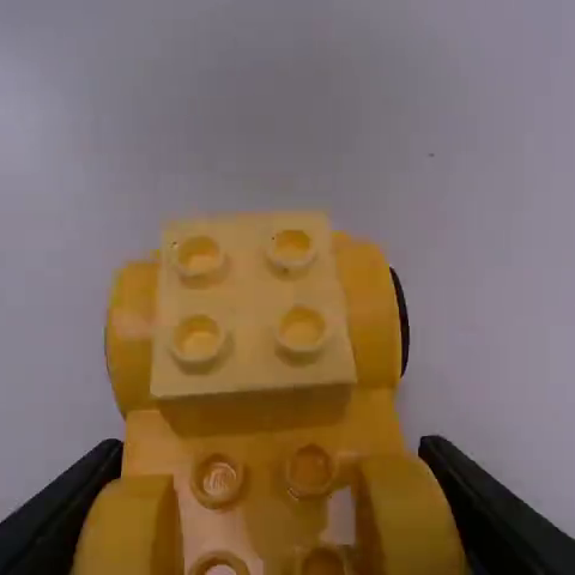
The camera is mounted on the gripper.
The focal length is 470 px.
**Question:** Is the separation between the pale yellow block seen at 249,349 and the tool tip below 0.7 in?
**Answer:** No

